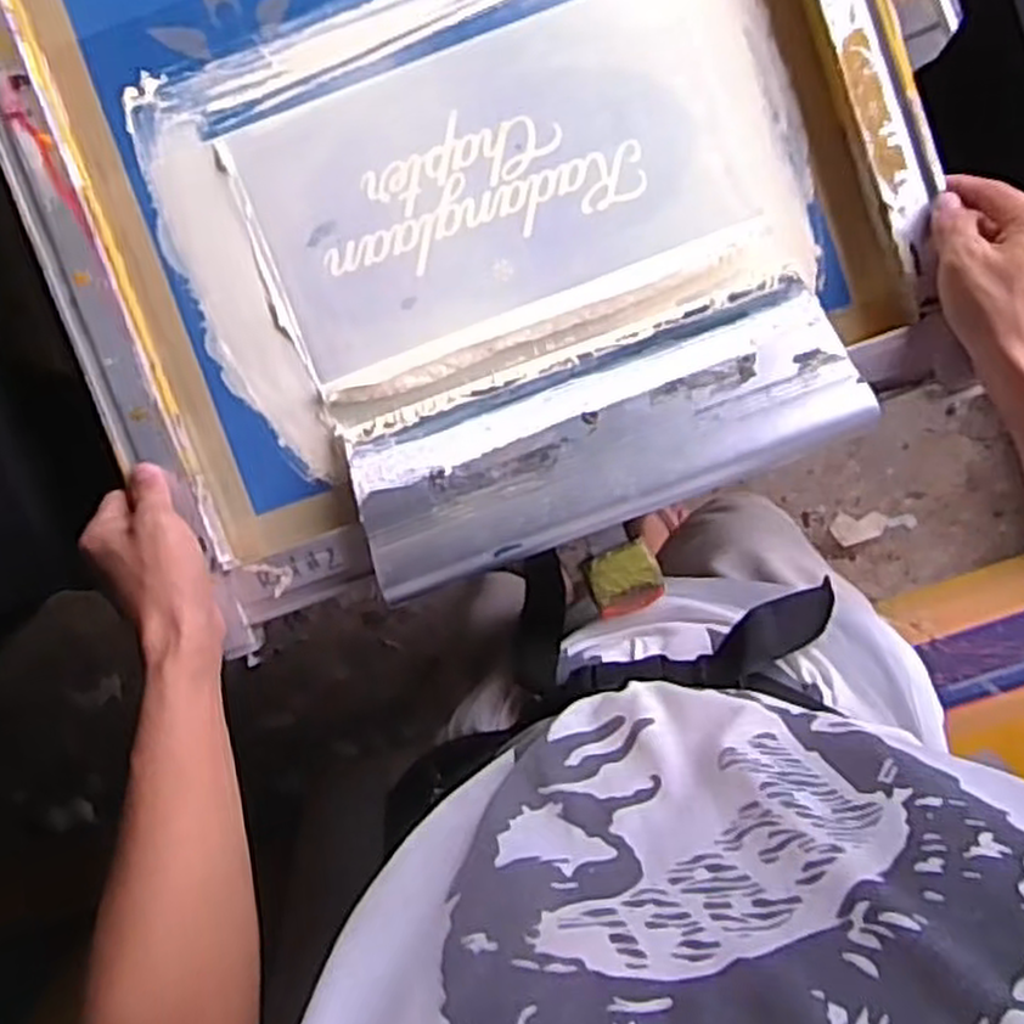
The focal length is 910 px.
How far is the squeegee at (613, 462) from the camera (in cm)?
56.2
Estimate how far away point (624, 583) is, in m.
0.56
